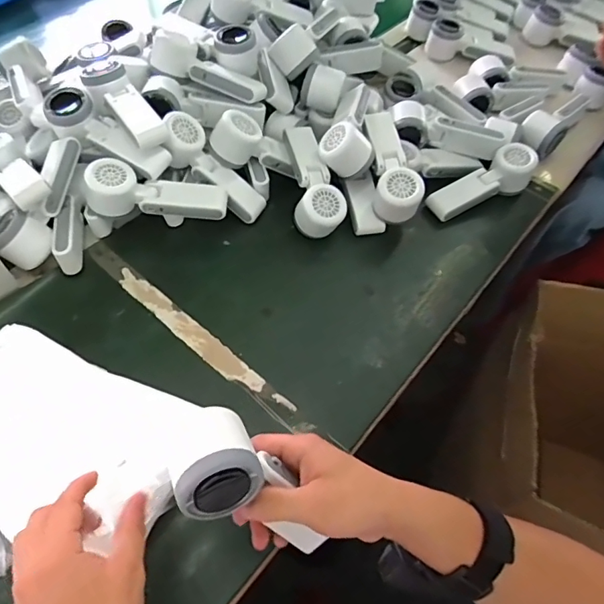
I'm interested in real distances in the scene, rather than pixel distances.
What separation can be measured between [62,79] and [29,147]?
12.1 cm

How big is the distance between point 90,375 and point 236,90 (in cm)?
40.4

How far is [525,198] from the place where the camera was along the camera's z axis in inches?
28.04

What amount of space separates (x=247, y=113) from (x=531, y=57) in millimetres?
665

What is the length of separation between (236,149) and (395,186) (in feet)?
0.69

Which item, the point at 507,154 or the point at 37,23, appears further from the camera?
the point at 37,23

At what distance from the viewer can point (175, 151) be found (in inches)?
22.72

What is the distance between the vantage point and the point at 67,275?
560mm

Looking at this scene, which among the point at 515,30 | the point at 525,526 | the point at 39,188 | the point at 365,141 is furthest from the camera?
the point at 515,30

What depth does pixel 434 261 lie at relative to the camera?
0.64 metres

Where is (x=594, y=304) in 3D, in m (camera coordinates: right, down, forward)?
(0.513, 0.004, 0.847)

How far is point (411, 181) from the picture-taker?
0.59 meters

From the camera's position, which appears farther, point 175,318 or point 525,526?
point 175,318

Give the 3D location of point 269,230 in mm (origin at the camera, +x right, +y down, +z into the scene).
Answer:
(-44, -97, 640)

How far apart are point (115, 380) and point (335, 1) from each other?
691 millimetres

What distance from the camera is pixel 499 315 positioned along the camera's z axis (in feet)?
4.28

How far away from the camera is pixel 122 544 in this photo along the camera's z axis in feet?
1.04

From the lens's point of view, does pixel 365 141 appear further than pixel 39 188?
Yes

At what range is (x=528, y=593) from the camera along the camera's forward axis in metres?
0.36

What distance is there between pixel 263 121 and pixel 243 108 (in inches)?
1.35

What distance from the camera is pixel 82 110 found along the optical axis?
0.57 meters

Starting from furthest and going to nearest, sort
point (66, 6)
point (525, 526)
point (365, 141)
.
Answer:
1. point (66, 6)
2. point (365, 141)
3. point (525, 526)

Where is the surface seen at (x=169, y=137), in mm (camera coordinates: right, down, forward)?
(-161, -199, 564)
